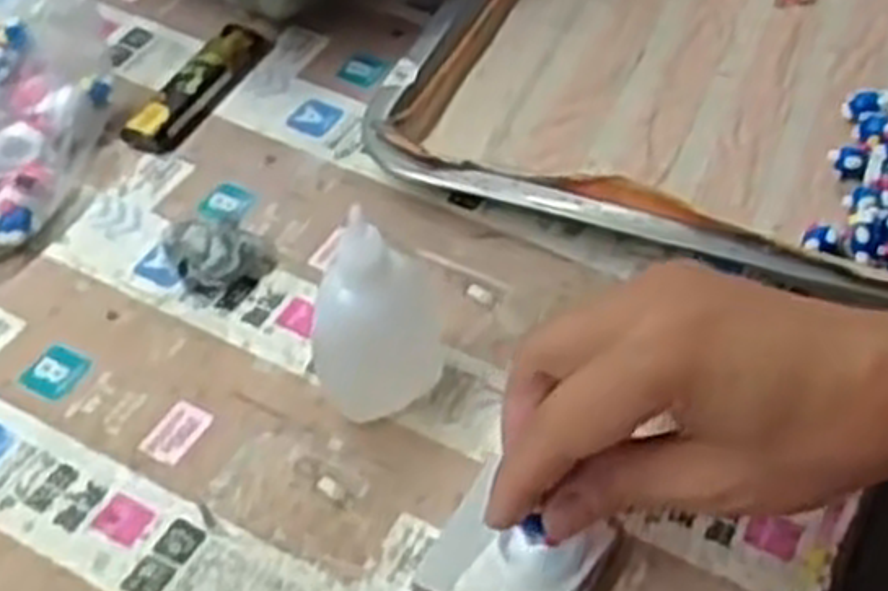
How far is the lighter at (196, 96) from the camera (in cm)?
56.2
